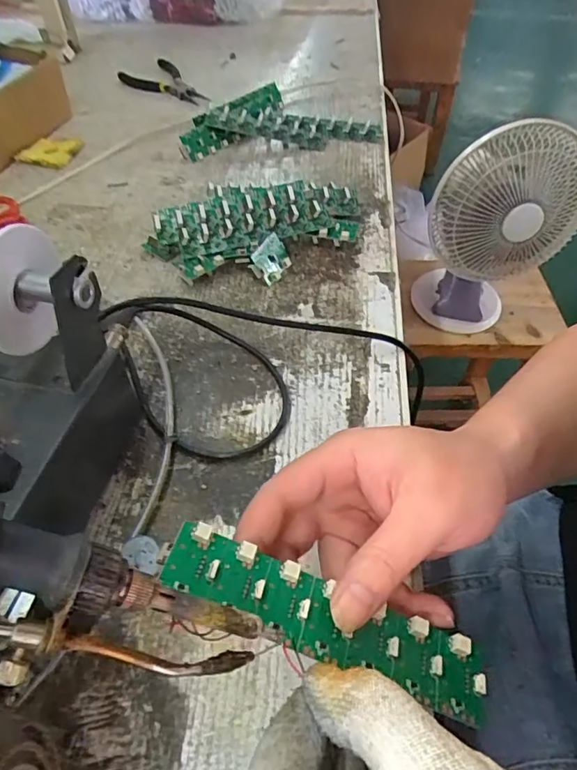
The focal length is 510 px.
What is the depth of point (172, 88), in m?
0.676
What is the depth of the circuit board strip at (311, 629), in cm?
20.4
